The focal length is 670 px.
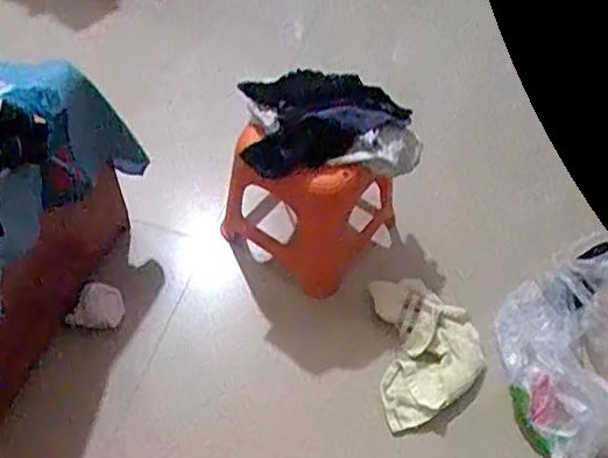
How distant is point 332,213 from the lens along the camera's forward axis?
135.9 centimetres

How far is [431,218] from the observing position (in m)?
1.565

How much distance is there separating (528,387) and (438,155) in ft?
1.864

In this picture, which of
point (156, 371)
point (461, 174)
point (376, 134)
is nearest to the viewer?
point (376, 134)

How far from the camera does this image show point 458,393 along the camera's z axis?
131.1 centimetres

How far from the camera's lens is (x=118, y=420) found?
137.7 centimetres

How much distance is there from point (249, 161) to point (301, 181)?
5.37 inches

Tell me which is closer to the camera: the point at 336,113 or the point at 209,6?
the point at 209,6

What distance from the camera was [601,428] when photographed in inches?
48.35

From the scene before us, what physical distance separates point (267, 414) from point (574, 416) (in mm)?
598

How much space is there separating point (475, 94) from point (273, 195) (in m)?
0.529

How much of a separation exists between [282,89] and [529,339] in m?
0.709

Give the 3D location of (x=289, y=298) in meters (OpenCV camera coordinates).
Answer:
(-0.032, 0.155, 1.478)

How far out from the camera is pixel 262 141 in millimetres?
1279

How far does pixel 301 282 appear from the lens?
1.485 metres

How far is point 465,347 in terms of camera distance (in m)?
1.343

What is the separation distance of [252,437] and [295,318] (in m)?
0.259

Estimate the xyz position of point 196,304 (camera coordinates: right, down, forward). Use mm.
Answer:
(-230, 161, 1420)

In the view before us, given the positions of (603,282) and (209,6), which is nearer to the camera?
(209,6)

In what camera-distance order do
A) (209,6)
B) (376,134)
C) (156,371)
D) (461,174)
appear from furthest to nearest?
1. (461,174)
2. (156,371)
3. (376,134)
4. (209,6)

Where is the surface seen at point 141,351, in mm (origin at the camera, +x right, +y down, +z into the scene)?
(-335, 252, 1375)

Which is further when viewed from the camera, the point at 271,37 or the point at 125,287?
the point at 125,287

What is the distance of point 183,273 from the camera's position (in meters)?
1.454
